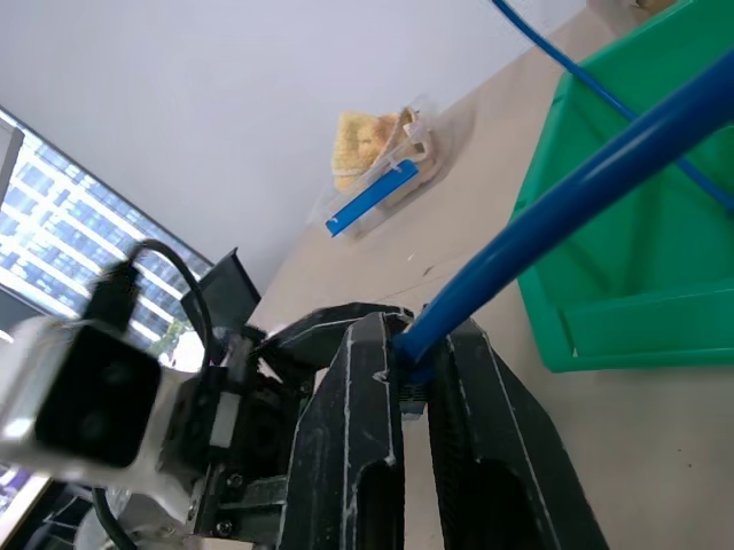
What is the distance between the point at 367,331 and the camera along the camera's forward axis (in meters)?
0.08

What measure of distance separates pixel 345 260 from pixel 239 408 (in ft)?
1.33

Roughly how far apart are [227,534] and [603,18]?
514mm

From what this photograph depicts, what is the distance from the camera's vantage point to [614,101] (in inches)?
8.95

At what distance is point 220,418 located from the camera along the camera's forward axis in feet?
0.53

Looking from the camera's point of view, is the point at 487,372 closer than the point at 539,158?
Yes

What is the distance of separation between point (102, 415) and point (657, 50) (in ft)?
0.96

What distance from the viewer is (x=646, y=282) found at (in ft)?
0.68

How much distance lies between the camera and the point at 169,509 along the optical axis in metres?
0.17

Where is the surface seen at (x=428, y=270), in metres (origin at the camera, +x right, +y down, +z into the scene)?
(0.059, -0.004, 0.395)

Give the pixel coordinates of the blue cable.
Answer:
(575, 195)

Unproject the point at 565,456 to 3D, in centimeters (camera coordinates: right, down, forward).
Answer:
(2.8, 2.4, 6.0)

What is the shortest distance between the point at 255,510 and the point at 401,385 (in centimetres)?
9.7

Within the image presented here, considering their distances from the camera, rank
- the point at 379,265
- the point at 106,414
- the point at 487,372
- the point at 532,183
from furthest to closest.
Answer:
the point at 379,265 → the point at 532,183 → the point at 106,414 → the point at 487,372

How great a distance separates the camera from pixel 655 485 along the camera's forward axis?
0.16m

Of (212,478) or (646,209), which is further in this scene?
(646,209)

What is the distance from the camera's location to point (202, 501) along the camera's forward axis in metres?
0.15

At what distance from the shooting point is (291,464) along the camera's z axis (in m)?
0.06
